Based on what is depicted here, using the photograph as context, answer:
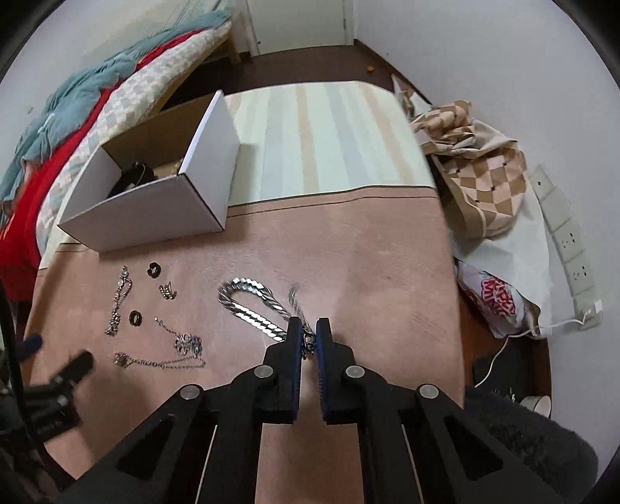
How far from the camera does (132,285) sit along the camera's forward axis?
0.175 metres

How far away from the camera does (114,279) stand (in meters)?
0.180

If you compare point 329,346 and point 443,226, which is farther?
point 443,226

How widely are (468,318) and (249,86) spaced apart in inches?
64.55

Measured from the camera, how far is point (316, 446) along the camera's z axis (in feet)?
0.387

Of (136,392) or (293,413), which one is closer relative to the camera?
(293,413)

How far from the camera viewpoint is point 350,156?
0.206 meters

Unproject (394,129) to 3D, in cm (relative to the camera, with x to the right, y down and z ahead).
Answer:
(9.2, -14.3, 21.5)

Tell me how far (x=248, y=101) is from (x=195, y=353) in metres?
0.316

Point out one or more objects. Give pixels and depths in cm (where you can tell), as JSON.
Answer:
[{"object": "pink cloth", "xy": [368, 252], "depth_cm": 16.7}, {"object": "box", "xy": [155, 217], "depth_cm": 15.6}, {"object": "chain", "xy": [259, 323]}]

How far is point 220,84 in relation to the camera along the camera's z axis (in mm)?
1268

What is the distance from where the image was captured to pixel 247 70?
132.9 cm

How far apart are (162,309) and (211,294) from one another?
0.047m

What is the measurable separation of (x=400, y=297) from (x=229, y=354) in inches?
4.81

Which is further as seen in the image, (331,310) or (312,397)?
(331,310)

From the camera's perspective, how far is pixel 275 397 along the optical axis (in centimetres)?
7.0

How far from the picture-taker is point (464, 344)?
0.502 metres

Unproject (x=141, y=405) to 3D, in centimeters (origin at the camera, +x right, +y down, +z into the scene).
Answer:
(-13.5, 11.5, 13.1)
